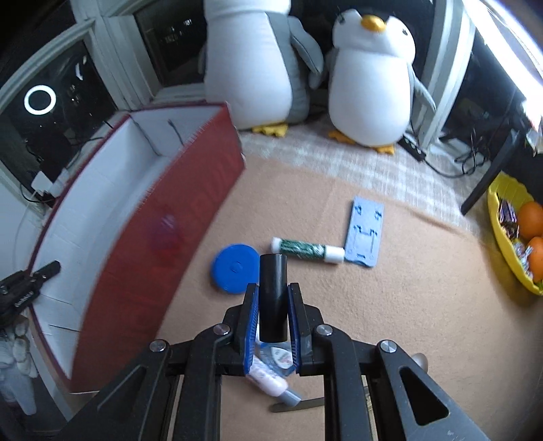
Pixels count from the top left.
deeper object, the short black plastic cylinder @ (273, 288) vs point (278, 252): Point (278, 252).
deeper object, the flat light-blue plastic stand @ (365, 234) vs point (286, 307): The flat light-blue plastic stand @ (365, 234).
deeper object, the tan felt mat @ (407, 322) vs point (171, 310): Point (171, 310).
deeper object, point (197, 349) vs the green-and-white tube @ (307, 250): The green-and-white tube @ (307, 250).
